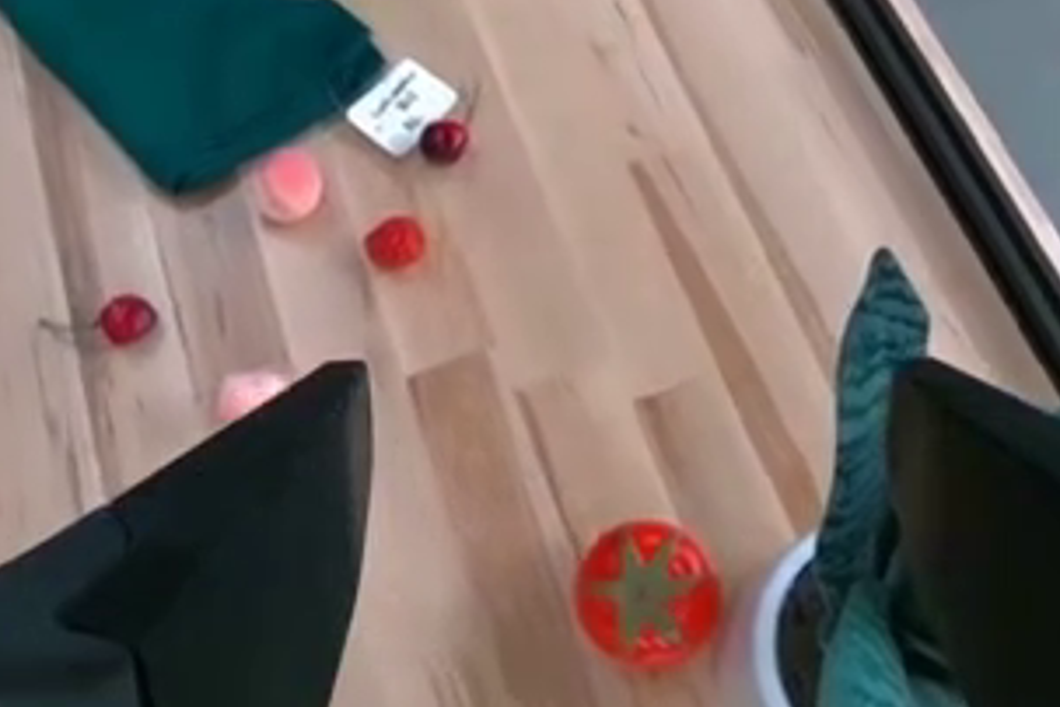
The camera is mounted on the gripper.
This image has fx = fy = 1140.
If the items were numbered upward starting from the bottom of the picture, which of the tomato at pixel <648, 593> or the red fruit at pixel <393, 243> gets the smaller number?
The tomato

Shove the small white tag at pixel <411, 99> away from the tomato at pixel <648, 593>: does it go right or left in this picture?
Left

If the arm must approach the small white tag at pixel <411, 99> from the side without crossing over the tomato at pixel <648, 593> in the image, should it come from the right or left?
Left

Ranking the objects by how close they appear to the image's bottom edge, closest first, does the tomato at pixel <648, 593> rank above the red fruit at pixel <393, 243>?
Yes

